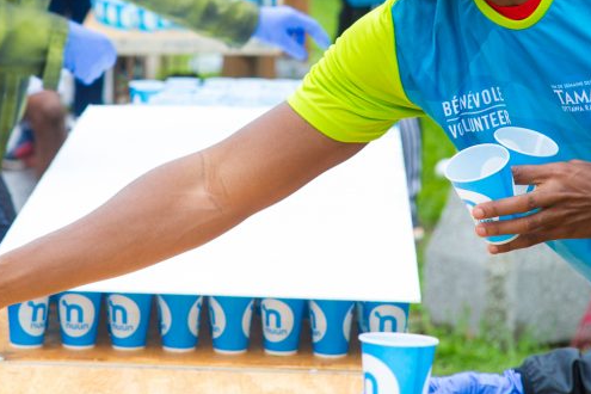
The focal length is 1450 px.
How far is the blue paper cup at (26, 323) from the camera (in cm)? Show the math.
Edges: (28, 300), (28, 348)
Actual span ≈ 10.5 cm
Apparent span = 348 - 300 = 48 px
Depth = focal length * actual span / apparent span = 1450 * 10.5 / 48 = 317.2 cm
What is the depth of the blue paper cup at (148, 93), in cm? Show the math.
Edges: (128, 87), (164, 87)
Actual span ≈ 12.0 cm
Apparent span = 164 - 128 = 36 px
Depth = focal length * actual span / apparent span = 1450 * 12.0 / 36 = 483.3 cm
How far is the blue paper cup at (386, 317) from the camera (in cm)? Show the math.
Edges: (357, 317), (409, 317)
Actual span ≈ 11.0 cm
Apparent span = 409 - 357 = 52 px
Depth = focal length * actual span / apparent span = 1450 * 11.0 / 52 = 306.7 cm
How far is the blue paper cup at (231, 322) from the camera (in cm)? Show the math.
Edges: (230, 296), (230, 354)
Actual span ≈ 12.6 cm
Apparent span = 354 - 296 = 58 px
Depth = focal length * actual span / apparent span = 1450 * 12.6 / 58 = 315.0 cm
